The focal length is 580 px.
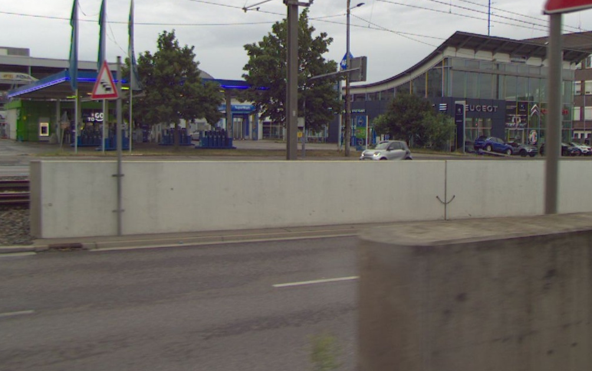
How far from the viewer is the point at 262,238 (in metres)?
11.0

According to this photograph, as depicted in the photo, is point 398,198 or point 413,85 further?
point 413,85

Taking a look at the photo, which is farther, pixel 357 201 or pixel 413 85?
pixel 413 85

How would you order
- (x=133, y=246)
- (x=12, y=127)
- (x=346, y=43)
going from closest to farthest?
(x=133, y=246), (x=346, y=43), (x=12, y=127)

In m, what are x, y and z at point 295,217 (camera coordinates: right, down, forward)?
(-0.01, 0.68, 13.30)

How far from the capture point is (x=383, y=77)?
219ft

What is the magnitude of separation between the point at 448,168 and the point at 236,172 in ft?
21.1

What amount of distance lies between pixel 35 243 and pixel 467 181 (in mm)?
11330

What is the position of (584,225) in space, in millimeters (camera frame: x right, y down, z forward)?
(7026, 928, 14450)

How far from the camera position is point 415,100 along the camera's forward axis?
58066 millimetres

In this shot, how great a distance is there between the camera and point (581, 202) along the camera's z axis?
19.4m

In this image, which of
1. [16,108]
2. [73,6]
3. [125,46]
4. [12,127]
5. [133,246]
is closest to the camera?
[133,246]

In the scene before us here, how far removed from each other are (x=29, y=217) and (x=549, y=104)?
7001cm

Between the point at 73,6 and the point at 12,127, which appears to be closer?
the point at 73,6

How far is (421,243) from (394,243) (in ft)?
1.66

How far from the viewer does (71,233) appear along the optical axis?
34.2ft

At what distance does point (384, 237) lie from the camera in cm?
1158

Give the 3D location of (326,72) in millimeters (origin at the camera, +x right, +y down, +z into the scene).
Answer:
(2235, -7819, 41648)

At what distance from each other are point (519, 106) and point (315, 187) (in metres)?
59.7

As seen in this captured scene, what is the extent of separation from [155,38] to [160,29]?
26.2 inches

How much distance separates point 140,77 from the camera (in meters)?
36.3

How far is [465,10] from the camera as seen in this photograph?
3.45m

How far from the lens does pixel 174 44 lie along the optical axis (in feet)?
127
